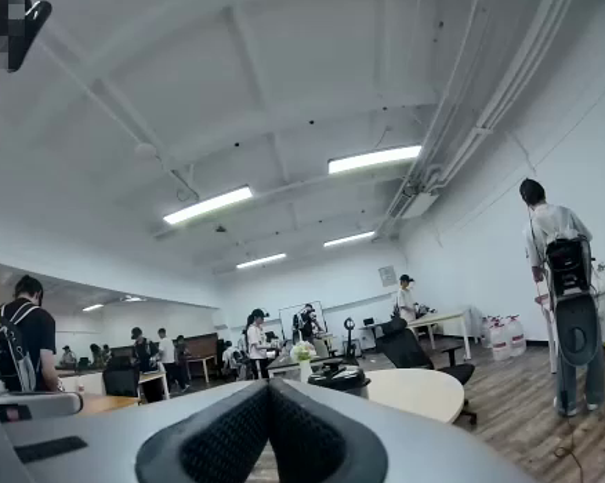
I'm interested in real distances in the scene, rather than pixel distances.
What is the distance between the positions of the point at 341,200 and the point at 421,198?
1.62 m

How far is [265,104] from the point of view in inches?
95.01

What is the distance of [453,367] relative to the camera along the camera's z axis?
1.55 meters

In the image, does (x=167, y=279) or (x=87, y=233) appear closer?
(x=87, y=233)

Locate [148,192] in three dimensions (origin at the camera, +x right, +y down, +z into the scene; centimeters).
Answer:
(-248.8, -90.9, 289.7)

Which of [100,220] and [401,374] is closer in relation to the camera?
[401,374]

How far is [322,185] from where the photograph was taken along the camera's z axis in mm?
3842

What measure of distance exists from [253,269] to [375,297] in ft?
12.08

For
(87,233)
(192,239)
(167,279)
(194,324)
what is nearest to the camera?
(87,233)

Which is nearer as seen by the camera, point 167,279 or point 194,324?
point 167,279

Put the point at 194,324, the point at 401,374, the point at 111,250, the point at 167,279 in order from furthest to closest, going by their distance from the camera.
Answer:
the point at 194,324 → the point at 167,279 → the point at 111,250 → the point at 401,374

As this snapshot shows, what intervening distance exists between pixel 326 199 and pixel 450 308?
3.62 metres

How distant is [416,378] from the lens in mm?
1008

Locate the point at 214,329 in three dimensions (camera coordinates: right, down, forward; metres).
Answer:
(-2.567, 2.557, 5.388)

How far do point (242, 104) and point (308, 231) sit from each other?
3.56 meters

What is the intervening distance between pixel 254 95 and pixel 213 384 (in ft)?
20.44

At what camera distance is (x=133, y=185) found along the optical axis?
8.642ft

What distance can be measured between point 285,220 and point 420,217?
3296mm

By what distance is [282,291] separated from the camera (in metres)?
5.89

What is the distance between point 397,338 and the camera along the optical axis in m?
2.04

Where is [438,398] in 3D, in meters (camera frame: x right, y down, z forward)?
(0.646, 0.664, 0.706)

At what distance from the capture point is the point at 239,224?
4.51 metres

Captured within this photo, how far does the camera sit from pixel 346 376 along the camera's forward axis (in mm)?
723
